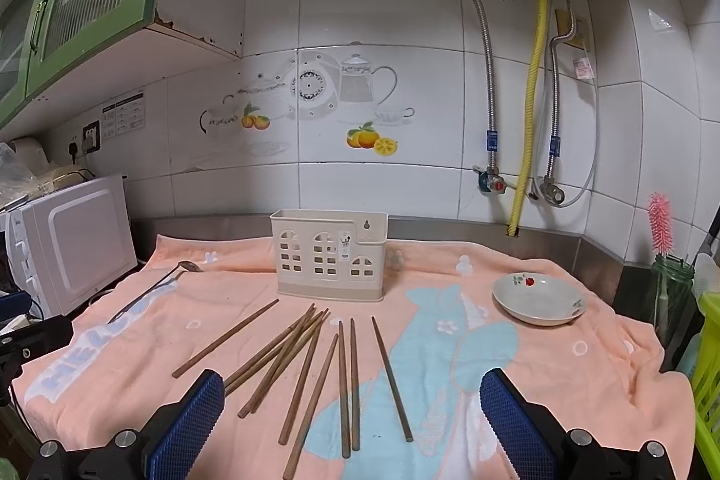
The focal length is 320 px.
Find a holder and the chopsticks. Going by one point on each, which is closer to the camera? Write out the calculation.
Holder: at (328, 263), depth ≈ 52.6 cm
Chopsticks: at (301, 382), depth ≈ 35.8 cm
Depths: 35.8 < 52.6
Answer: chopsticks
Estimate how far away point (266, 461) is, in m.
0.260
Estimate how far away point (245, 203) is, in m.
0.661
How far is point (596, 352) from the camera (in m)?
0.351
